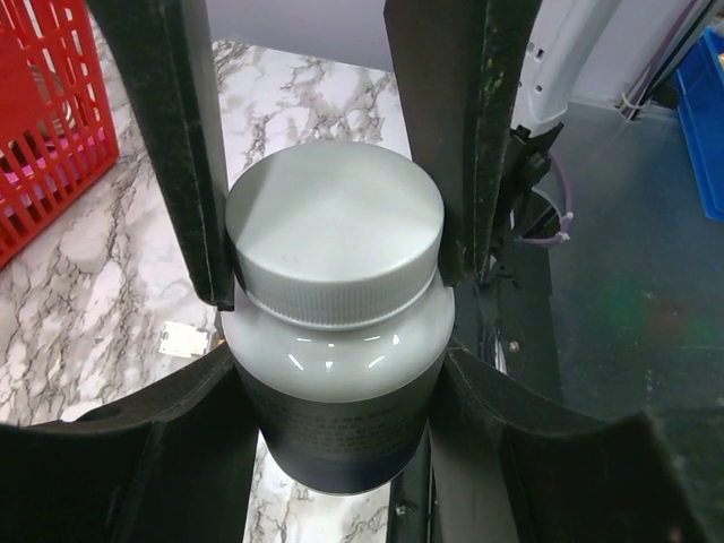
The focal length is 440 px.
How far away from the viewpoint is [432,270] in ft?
0.262

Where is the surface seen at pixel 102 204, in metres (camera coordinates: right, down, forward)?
(-0.282, -0.078, 0.471)

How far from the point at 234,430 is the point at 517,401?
0.066 meters

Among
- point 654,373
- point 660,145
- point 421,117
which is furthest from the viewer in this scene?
point 660,145

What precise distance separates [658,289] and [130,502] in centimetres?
58.8

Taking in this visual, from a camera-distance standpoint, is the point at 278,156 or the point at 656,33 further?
the point at 656,33

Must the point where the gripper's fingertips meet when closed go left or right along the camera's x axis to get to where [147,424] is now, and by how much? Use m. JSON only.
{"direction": "left", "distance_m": 0.027}

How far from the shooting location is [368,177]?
82 millimetres

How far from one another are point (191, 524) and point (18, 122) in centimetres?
41.1

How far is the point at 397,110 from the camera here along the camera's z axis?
2.051 ft

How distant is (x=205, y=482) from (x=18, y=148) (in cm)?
42.1

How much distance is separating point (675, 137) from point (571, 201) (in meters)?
0.270

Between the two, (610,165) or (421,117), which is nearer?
(421,117)

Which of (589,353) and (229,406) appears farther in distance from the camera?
(589,353)

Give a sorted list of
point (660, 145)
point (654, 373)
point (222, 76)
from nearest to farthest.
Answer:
point (654, 373) < point (222, 76) < point (660, 145)

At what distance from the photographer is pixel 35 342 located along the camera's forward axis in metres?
0.384

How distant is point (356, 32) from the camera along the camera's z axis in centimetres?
67.6

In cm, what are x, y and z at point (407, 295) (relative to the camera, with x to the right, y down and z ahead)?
(0.7, 0.3, 7.5)

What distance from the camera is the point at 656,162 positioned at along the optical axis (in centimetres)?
63.9

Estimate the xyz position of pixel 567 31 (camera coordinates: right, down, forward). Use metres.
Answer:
(0.152, -0.185, 0.330)

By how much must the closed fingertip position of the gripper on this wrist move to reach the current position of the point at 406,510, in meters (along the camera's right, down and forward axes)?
(0.040, 0.171, 0.208)

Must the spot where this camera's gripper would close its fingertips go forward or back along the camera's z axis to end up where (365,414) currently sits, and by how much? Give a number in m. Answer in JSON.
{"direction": "back", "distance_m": 0.059}

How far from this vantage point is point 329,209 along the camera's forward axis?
0.076 metres

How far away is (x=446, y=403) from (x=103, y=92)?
47.4 cm

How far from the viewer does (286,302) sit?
0.072 m

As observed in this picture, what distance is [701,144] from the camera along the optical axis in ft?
2.086

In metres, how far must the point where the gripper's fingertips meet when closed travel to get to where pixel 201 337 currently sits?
0.299
